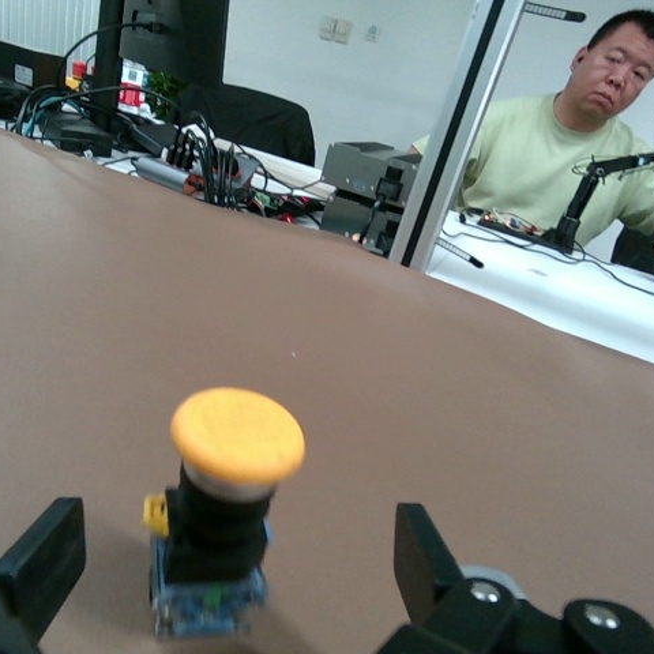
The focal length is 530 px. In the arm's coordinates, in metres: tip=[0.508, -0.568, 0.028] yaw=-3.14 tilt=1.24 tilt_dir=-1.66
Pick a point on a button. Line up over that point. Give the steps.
Button: pixel (222, 511)
Where the gripper would land: (240, 532)
Gap right in the picture ≈ -0.009 m
Gap up in the picture ≈ -0.013 m (measured in the arm's xy plane; from this camera angle, the point appears above the landing spot)
Picture right, in the arm's axes = (cos(yaw), sin(yaw)) = (cos(-3.14), sin(-3.14)) = (-1.000, -0.002)
Picture up, in the arm's axes = (-sin(yaw), cos(yaw)) = (0.002, -1.000)
Move = gap right * picture right + gap up * picture up = -0.009 * (-1.000, -0.002) + (-0.013) * (0.002, -1.000) = (0.009, 0.013) m
Target = tip + move = (0.508, -0.568) + (0.009, 0.013) = (0.517, -0.555) m
Distance to move = sqrt(0.009^2 + 0.013^2) = 0.016 m
Lined up before moving (within 0.02 m)? 0.016 < 0.02, so yes
